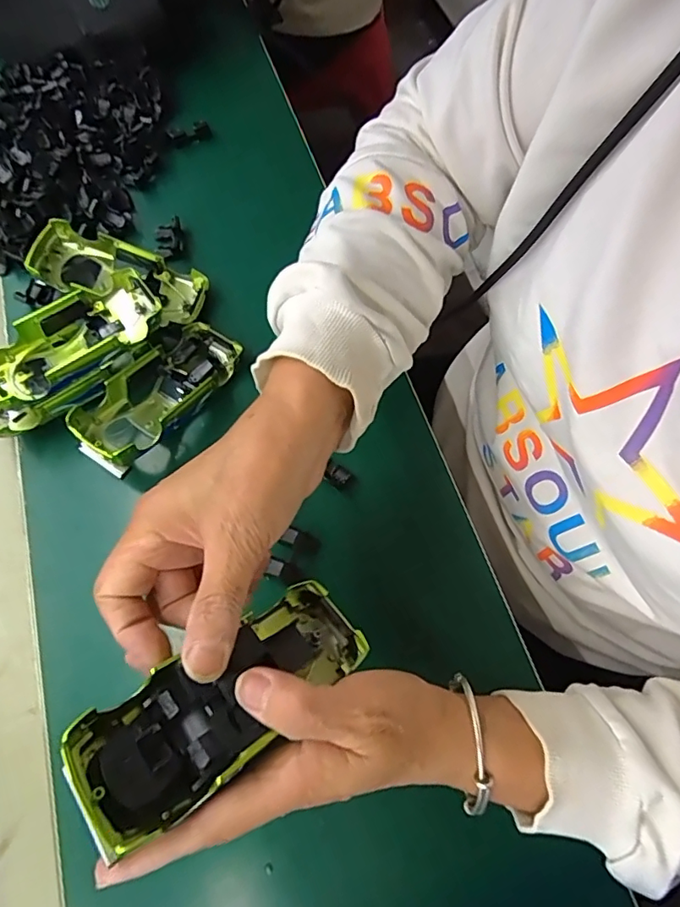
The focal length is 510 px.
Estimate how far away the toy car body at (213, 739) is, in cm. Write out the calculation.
Endpoints: (80, 813), (361, 631)
Actual size: about 15.1 cm
Size in pixels = sqrt((361 - 80)^2 + (813 - 631)^2) = 335 px
Depth = focal length * actual size / size in pixels = 510 * 15.1 / 335 = 23.0 cm
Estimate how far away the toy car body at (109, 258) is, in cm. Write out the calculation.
Endpoints: (30, 247), (202, 304)
Actual size: about 14.9 cm
Size in pixels = sqrt((202 - 30)^2 + (304 - 247)^2) = 181 px
Depth = focal length * actual size / size in pixels = 510 * 14.9 / 181 = 42.0 cm
